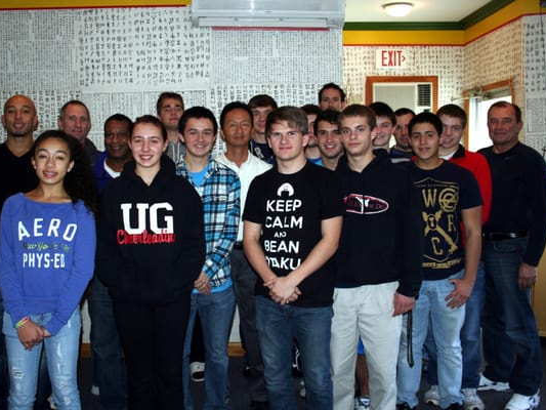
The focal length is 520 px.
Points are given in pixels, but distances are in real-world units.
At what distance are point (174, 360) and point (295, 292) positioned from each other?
558 mm

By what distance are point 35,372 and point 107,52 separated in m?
2.24

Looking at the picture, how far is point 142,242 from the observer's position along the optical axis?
1.99 metres

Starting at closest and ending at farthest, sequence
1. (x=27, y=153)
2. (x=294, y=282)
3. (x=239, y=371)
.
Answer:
(x=294, y=282), (x=27, y=153), (x=239, y=371)

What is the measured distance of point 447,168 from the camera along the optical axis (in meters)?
2.42

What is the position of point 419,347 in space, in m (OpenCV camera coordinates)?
(0.68, 0.66, 2.41)

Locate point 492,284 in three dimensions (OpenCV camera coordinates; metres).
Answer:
(1.19, 0.43, 2.82)

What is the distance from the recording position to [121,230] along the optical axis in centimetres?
201

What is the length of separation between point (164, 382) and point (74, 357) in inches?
14.3

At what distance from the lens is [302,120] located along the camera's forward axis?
2062 millimetres

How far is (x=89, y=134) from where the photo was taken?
11.4 feet

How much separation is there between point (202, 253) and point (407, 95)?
4896 mm

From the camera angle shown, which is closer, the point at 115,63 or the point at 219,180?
the point at 219,180

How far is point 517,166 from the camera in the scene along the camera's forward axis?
2.65 m

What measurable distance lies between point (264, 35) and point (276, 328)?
2.13 metres

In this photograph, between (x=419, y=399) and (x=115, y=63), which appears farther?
(x=115, y=63)

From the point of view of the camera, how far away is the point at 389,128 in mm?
2853

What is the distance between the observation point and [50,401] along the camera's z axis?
269 cm

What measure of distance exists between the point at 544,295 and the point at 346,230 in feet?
7.29

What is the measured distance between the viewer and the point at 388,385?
2.12 m

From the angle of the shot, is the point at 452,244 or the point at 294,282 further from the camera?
the point at 452,244

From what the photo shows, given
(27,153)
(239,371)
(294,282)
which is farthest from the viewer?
(239,371)

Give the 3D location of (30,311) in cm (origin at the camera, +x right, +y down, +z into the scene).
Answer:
(-91, 40, 192)
